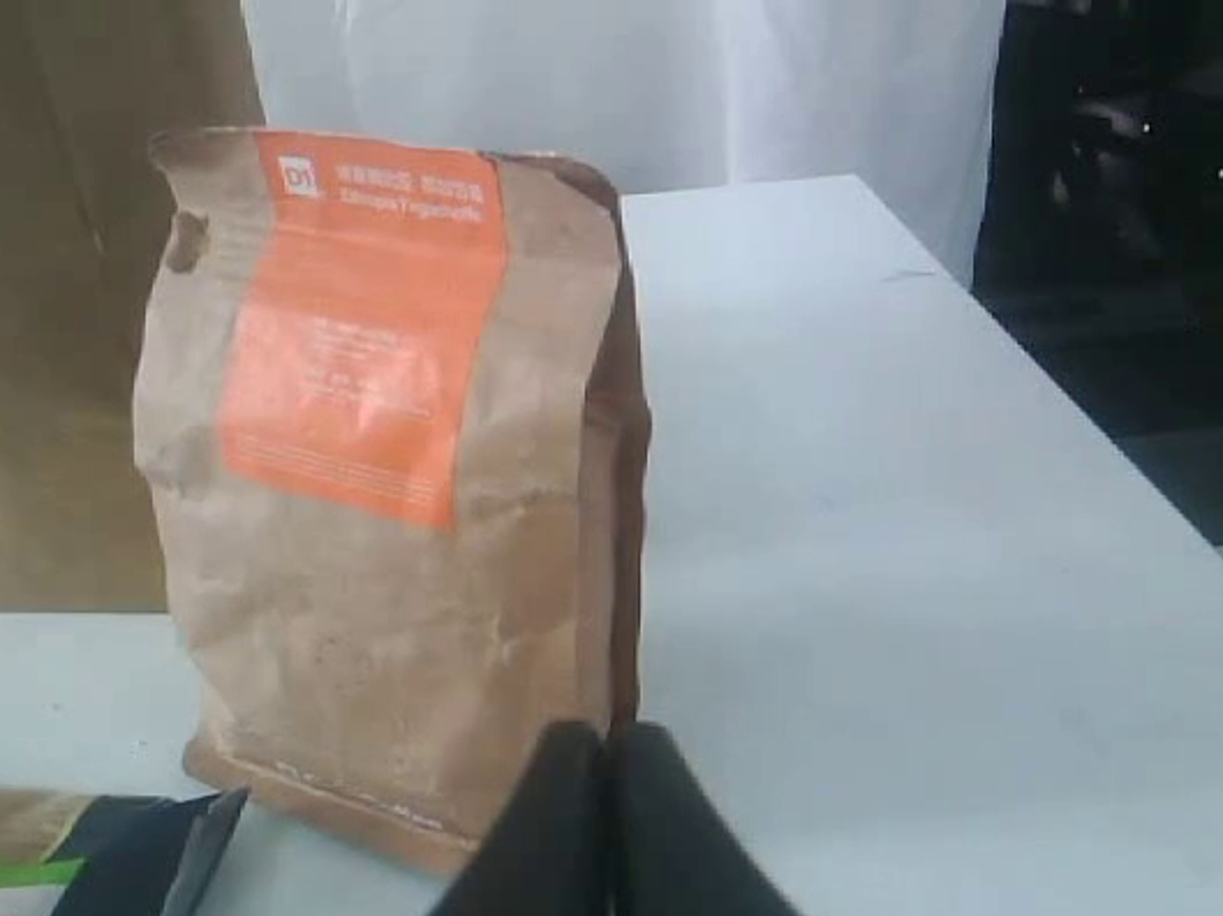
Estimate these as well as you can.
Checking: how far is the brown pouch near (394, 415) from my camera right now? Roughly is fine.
10 inches.

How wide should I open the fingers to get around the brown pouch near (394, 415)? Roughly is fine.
5 inches.

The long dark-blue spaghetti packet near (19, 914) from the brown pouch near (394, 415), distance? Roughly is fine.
7 inches.

